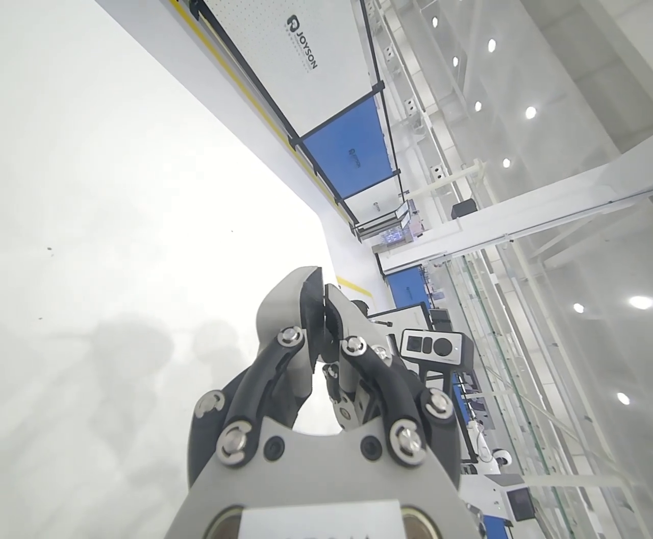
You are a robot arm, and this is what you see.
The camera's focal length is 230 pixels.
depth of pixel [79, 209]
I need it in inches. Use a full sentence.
The distance from the camera to pixel [79, 209] is 7.1 in.
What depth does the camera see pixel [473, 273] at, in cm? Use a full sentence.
In this image, the depth of pixel [473, 273] is roughly 432.0 cm.
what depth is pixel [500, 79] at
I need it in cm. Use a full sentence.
Seen from the camera, pixel [500, 79] lies at a depth of 306.9 cm.
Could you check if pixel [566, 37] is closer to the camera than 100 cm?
no
